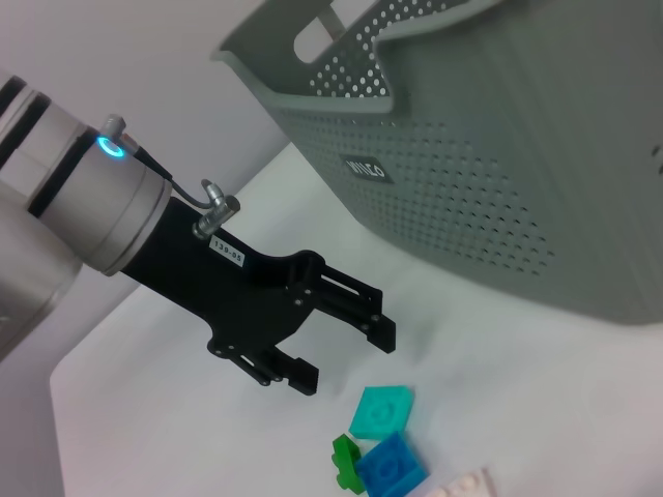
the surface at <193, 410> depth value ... 52.3 centimeters
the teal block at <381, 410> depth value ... 38.0 centimeters
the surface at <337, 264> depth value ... 54.8 centimeters
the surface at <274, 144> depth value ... 86.4 centimeters
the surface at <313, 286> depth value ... 35.1 centimeters
